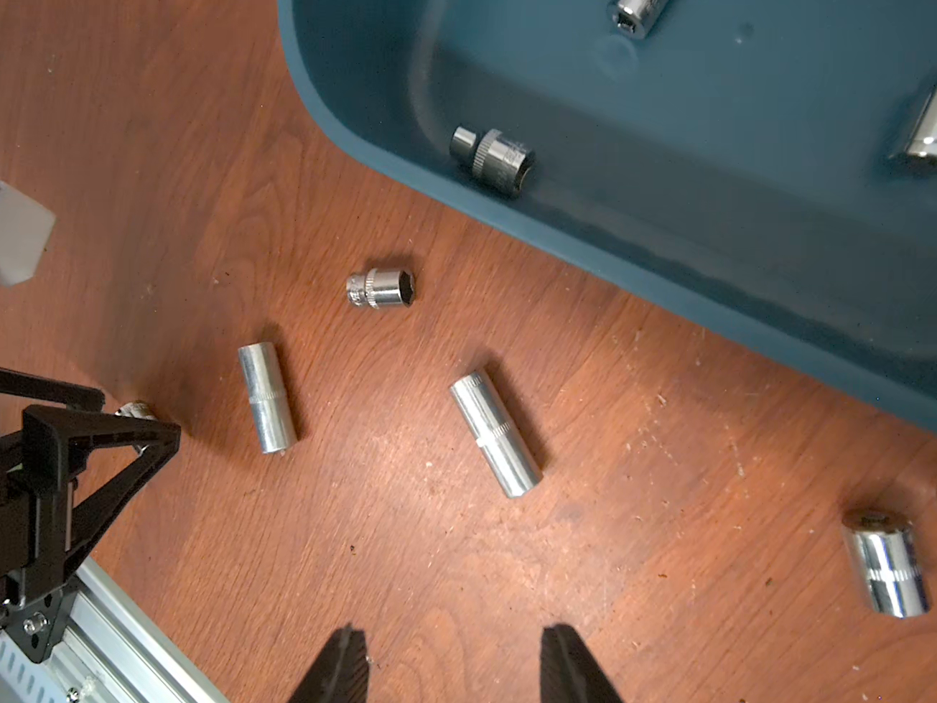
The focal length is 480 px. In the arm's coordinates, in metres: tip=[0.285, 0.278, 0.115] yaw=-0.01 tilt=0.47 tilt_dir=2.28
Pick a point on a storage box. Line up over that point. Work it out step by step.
Storage box: pixel (686, 258)
Spot straight below the gripper: (549, 489)
Offset right in the image: about 0.045 m
Offset up in the image: about 0.082 m
Image right, in the arm's axes = (cos(yaw), sin(yaw)) = (cos(-0.01), sin(-0.01)) = (1.000, -0.010)
Image up, in the arm's axes = (-sin(yaw), cos(yaw)) = (0.010, 1.000)
Move = offset right * image right + offset up * image up = 0.045 * (1.000, -0.010) + 0.082 * (0.010, 1.000) = (0.046, 0.082) m
New position = tip + move = (0.285, 0.278) + (0.046, 0.082) = (0.331, 0.360) m
Distance to move = sqrt(0.046^2 + 0.082^2) = 0.094 m
Lined up before moving (within 0.02 m)? 0.094 >= 0.02, so no
